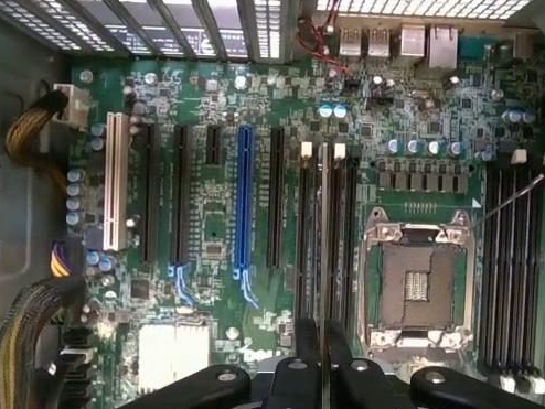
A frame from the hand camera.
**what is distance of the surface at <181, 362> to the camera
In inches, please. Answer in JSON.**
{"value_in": 11.2}

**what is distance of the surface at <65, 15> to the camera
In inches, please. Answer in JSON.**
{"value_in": 8.5}

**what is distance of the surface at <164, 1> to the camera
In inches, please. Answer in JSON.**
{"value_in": 7.9}

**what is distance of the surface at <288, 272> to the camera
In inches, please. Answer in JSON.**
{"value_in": 11.3}

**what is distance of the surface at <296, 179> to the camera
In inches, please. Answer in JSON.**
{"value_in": 11.2}

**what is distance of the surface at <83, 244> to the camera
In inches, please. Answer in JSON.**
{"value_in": 11.1}

